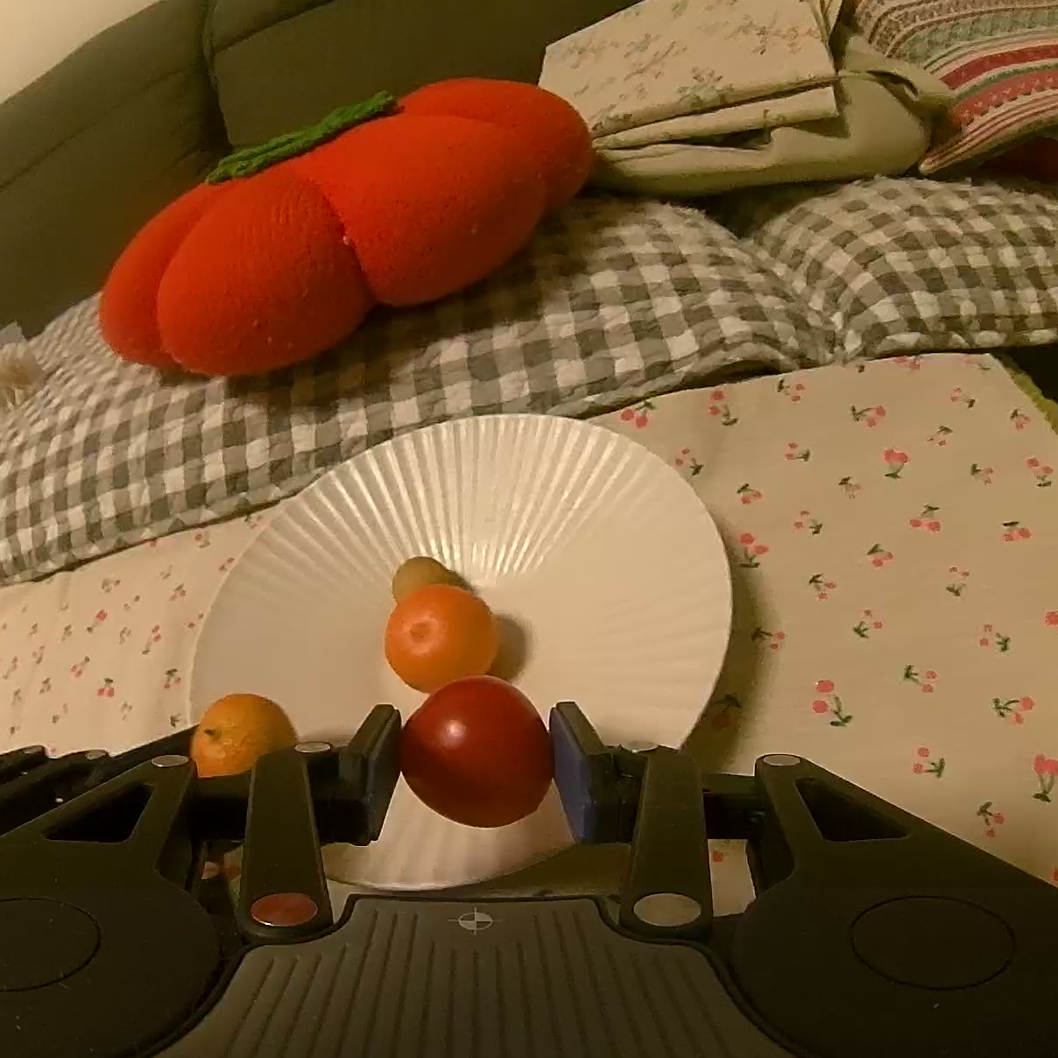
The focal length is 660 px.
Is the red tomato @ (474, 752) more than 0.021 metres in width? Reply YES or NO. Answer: YES
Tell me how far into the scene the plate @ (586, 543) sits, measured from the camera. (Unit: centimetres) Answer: That's 26.0 centimetres.
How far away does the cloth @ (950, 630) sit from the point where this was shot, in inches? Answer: Approximately 7.8 inches.
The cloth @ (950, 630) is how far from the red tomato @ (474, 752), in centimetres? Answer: It comes to 19.4 centimetres.
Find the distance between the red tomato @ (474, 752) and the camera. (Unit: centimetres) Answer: Its depth is about 12.6 centimetres.
